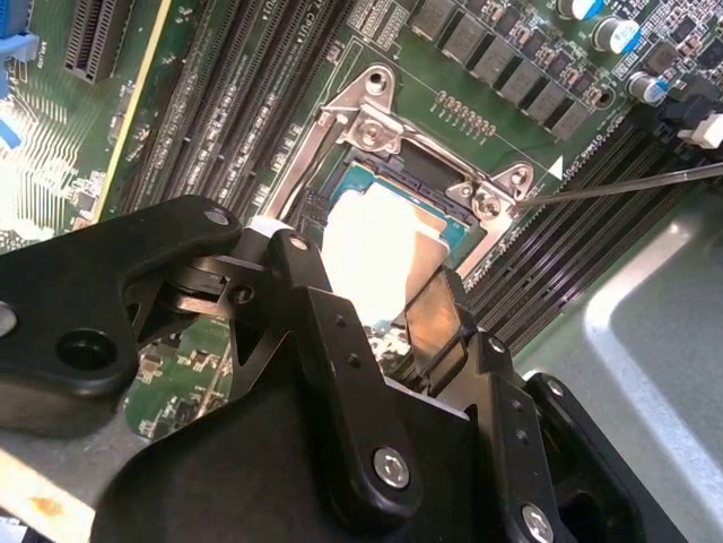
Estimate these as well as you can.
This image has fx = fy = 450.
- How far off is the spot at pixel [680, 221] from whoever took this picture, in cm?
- approximately 16 centimetres
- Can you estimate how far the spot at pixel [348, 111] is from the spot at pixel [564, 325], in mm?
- approximately 124 millimetres
